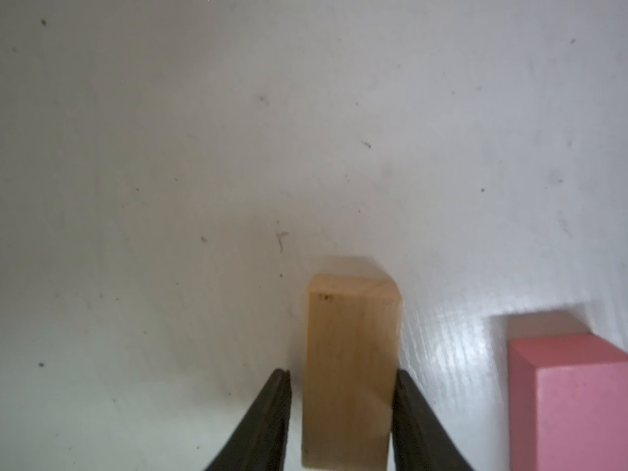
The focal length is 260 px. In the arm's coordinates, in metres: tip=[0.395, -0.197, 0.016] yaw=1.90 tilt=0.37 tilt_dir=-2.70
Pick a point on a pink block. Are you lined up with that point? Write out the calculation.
Pink block: at (573, 399)
Going straight down, the gripper lands at: (341, 383)
Gap right in the picture ≈ 0.071 m
Gap up in the picture ≈ 0.005 m (measured parallel to the ground, though from here the point appears below the landing spot)
Picture right, in the arm's axes = (cos(yaw), sin(yaw)) = (cos(1.90), sin(1.90)) = (-0.323, 0.946)
Picture up, in the arm's axes = (-sin(yaw), cos(yaw)) = (-0.946, -0.323)
Move = gap right × picture right + gap up × picture up = 0.071 × (-0.323, 0.946) + 0.005 × (-0.946, -0.323) = (-0.028, 0.066) m
Target = tip + move = (0.395, -0.197) + (-0.028, 0.066) = (0.367, -0.131) m
Distance to move = √((-0.028)² + 0.066²) = 0.072 m
Lined up (within 0.02 m)? 0.072 ≥ 0.02, so no
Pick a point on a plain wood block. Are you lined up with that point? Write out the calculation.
Plain wood block: at (350, 347)
Going straight down, the gripper lands at: (341, 383)
Gap right in the picture ≈ 0.003 m
Gap up in the picture ≈ 0.022 m
Picture right, in the arm's axes = (cos(yaw), sin(yaw)) = (cos(1.90), sin(1.90)) = (-0.323, 0.946)
Picture up, in the arm's axes = (-sin(yaw), cos(yaw)) = (-0.946, -0.323)
Move = gap right × picture right + gap up × picture up = 0.003 × (-0.323, 0.946) + 0.022 × (-0.946, -0.323) = (-0.022, -0.004) m
Target = tip + move = (0.395, -0.197) + (-0.022, -0.004) = (0.373, -0.201) m
Distance to move = √((-0.022)² + (-0.004)²) = 0.022 m
Lined up (within 0.02 m)? 0.022 ≥ 0.02, so no
